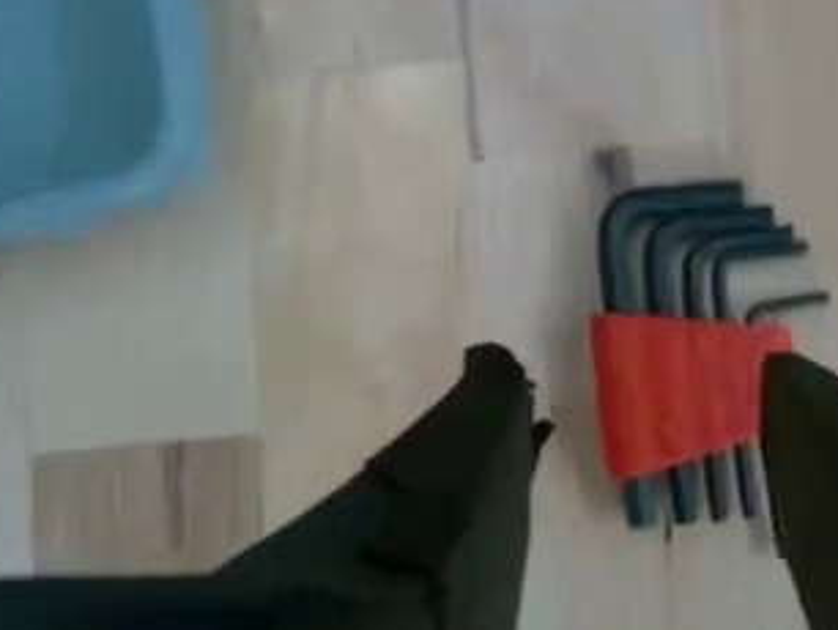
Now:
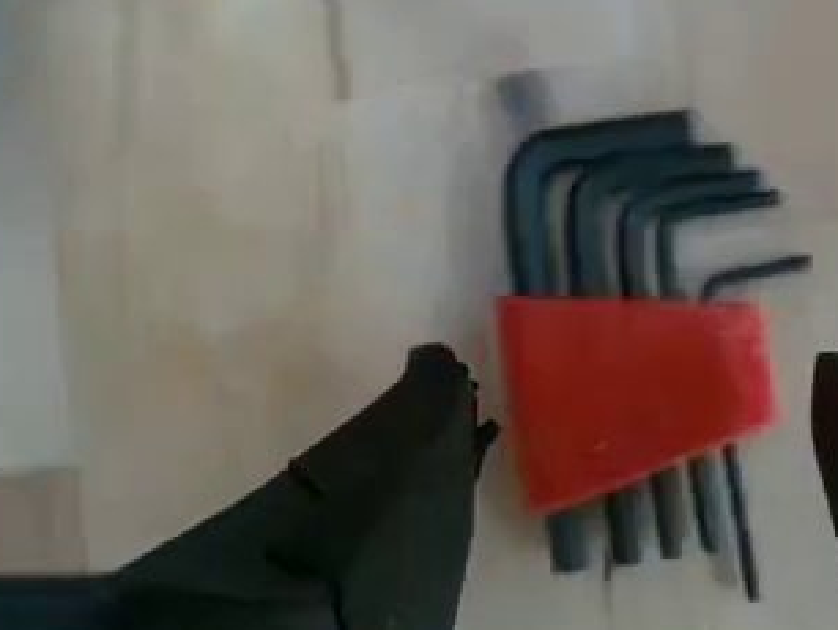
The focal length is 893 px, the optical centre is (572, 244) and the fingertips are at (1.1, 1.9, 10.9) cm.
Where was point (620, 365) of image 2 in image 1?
[682, 369]
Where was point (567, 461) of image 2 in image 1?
[641, 440]
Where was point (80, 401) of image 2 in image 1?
[266, 384]
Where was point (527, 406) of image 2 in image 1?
[611, 397]
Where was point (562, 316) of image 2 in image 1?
[639, 330]
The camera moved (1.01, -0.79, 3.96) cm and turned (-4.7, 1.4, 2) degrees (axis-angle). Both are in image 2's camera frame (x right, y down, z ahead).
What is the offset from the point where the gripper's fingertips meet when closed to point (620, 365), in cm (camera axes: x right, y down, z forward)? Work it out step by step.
Same point in image 1: (682, 369)
Lens distortion: small
Without the rotation = (682, 369) rotated by (4.7, -1.4, -2) degrees = (662, 291)
Shift in y = 291 − 365 = -74 px
Pixels from centre = 291 − 244 = 47 px
Depth = (focal length × move down − pixels from centre × move ahead) / shift = (893 × (-0.79) − 47 × 3.96) / (-74) = (-705.47 − 186.12) / (-74) = -891.59 / (-74) = 12.0 cm
Right of the camera = (x − centre x) × depth / focal length = (620 − 572) × 12.0 / 893 = 0.6 cm
Down from the camera = (y − centre y) × depth / focal length = (365 − 244) × 12.0 / 893 = 1.6 cm
Offset = (right, down, depth) − fingertips = (0.6, 1.6, 12.0) − (1.1, 1.9, 10.9) = (-0.5, -0.3, 1.1) cm
Between the fingers? maybe
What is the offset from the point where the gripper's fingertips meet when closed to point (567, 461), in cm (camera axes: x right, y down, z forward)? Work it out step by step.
Same point in image 1: (641, 440)
Lens distortion: small
Without the rotation = (641, 440) rotated by (4.7, -1.4, -2) degrees = (624, 362)
Shift in y = 362 − 461 = -99 px
Pixels from centre = 362 − 244 = 118 px
Depth = (focal length × move down − pixels from centre × move ahead) / shift = (893 × (-0.79) − 118 × 3.96) / (-99) = (-705.47 − 467.28) / (-99) = -1172.75 / (-99) = 11.8 cm
Right of the camera = (x − centre x) × depth / focal length = (567 − 572) × 11.8 / 893 = -0.1 cm
Down from the camera = (y − centre y) × depth / focal length = (461 − 244) × 11.8 / 893 = 2.9 cm
Offset = (right, down, depth) − fingertips = (-0.1, 2.9, 11.8) − (1.1, 1.9, 10.9) = (-1.2, 1.0, 0.9) cm
Between the fingers? maybe
